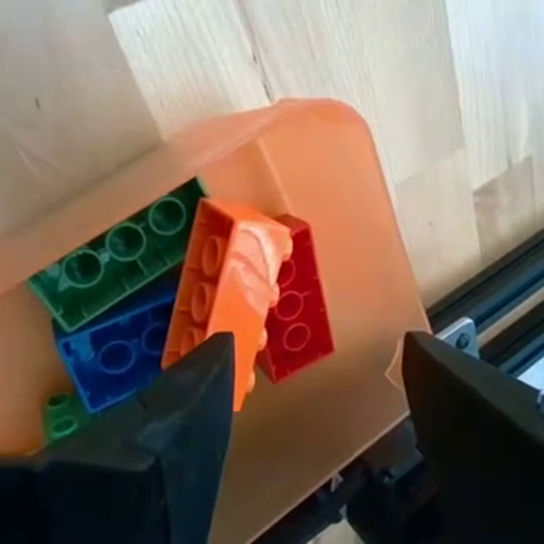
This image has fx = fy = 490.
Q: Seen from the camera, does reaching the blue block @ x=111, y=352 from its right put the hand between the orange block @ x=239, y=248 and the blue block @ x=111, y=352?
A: yes
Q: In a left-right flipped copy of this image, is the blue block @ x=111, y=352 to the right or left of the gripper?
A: right
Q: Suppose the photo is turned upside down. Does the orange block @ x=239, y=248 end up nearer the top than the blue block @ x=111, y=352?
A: no
